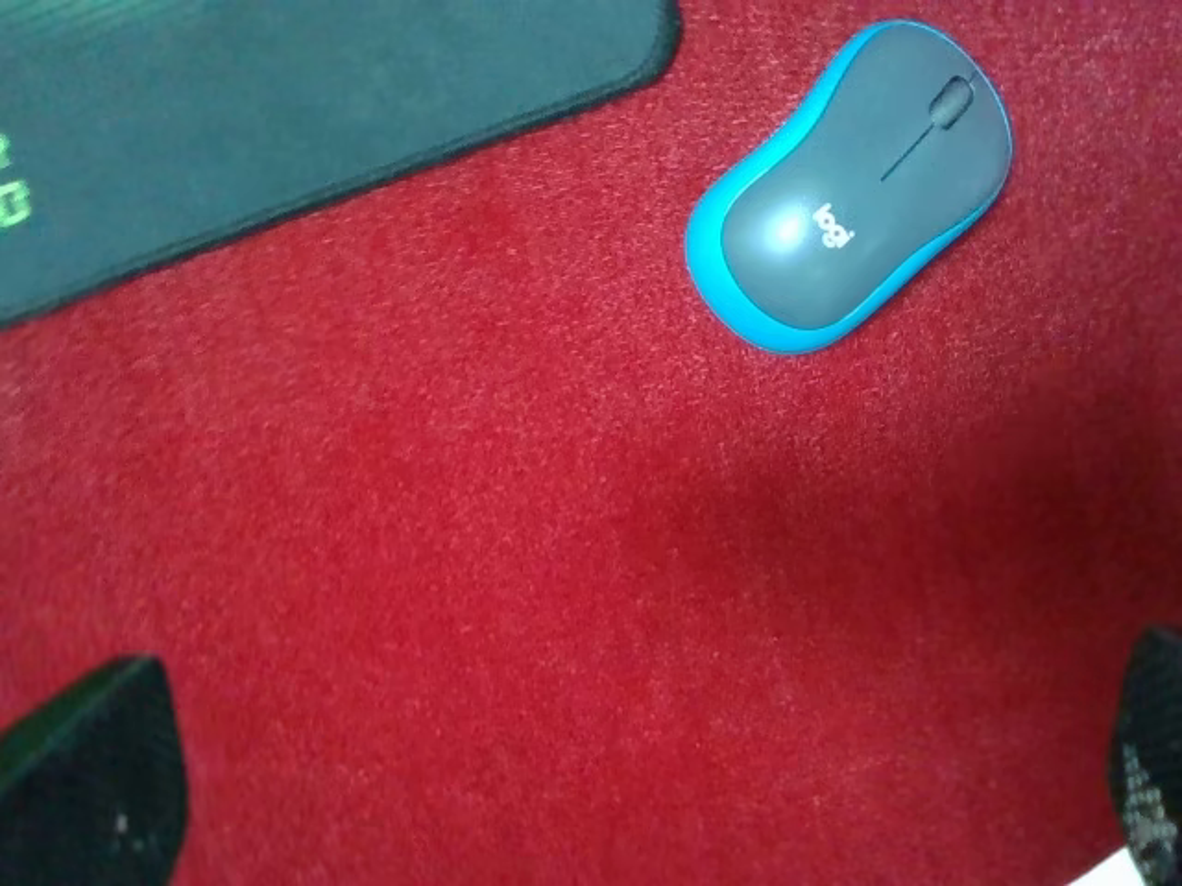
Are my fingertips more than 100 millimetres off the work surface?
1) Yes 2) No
1) Yes
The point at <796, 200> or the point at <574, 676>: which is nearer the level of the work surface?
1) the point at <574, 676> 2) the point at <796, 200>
1) the point at <574, 676>
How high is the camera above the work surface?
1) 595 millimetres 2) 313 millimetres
2) 313 millimetres
